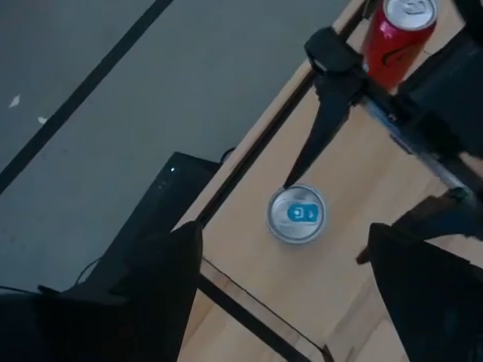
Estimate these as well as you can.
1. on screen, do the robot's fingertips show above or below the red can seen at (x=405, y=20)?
The robot's fingertips appear below the red can seen at (x=405, y=20) in the photo.
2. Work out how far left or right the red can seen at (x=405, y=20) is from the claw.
13.0cm to the right or so.
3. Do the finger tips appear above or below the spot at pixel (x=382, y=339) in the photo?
In the photo, the finger tips are above the spot at pixel (x=382, y=339).
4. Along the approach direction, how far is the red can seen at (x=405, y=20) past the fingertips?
Looks like 26.6cm.
